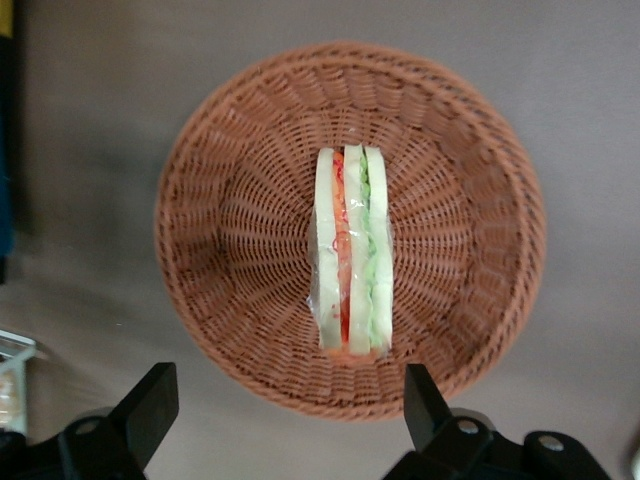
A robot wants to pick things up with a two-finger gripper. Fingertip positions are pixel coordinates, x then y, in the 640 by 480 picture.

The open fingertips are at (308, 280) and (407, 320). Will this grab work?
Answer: Yes

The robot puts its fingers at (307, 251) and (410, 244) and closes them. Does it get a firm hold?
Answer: Yes

